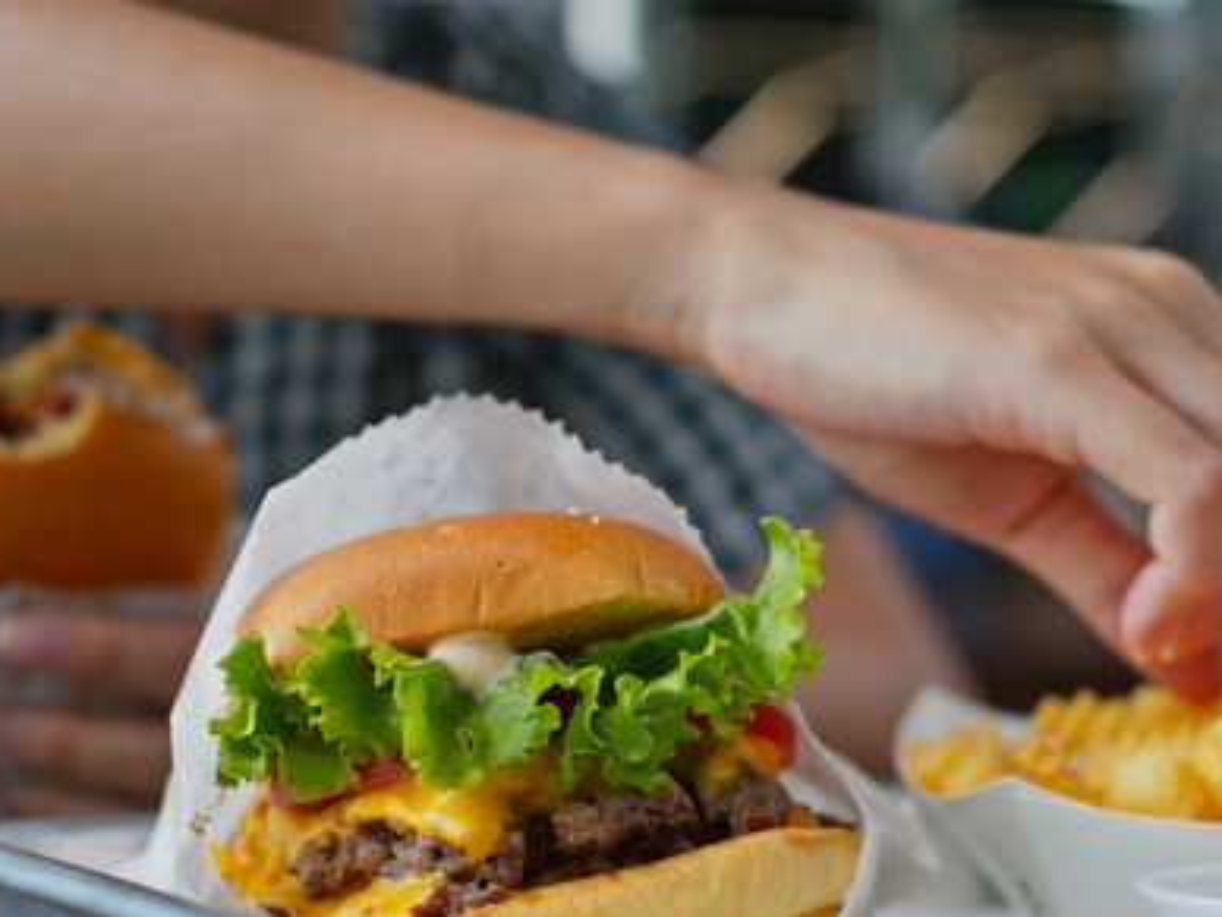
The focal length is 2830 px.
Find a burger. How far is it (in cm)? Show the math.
Pixel: (533, 757)
Endpoints: (231, 701), (855, 833)
Size in pixels = √((855 − 231)² + (833 − 701)²) = 638 px
Physical size ≈ 11.9 cm
Depth = focal length × physical size ÷ size in pixels = 2830 × 11.9 ÷ 638 = 52.8 cm
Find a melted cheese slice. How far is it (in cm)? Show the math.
Pixel: (420, 814)
Endpoints: (231, 883), (773, 745)
Size in pixels = √((773 − 231)² + (883 − 745)²) = 559 px
Physical size ≈ 10.5 cm
Depth = focal length × physical size ÷ size in pixels = 2830 × 10.5 ÷ 559 = 53.2 cm
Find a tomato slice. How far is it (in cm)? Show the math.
Pixel: (363, 783)
Endpoints: (272, 801), (414, 767)
Size in pixels = √((414 − 272)² + (801 − 767)²) = 146 px
Physical size ≈ 2.8 cm
Depth = focal length × physical size ÷ size in pixels = 2830 × 2.8 ÷ 146 = 54.3 cm
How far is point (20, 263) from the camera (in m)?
0.697
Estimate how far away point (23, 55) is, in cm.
67.5
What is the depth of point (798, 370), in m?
0.645
